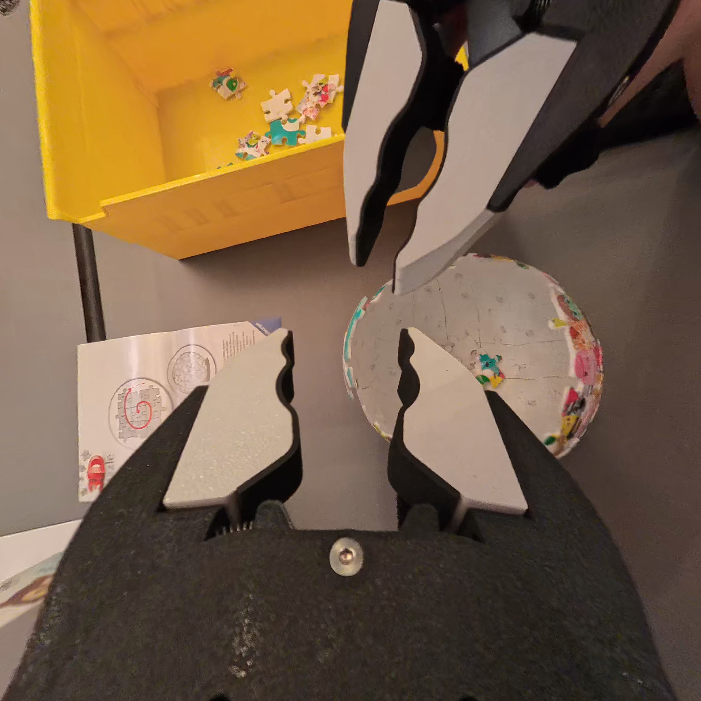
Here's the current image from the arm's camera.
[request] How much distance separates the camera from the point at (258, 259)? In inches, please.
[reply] 10.9 in
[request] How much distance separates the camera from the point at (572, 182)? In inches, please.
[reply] 9.8 in
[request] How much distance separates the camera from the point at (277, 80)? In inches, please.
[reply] 11.4 in
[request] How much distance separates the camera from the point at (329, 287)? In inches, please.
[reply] 10.5 in
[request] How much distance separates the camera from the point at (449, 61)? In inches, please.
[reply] 4.2 in
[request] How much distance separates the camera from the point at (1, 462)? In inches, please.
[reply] 11.4 in
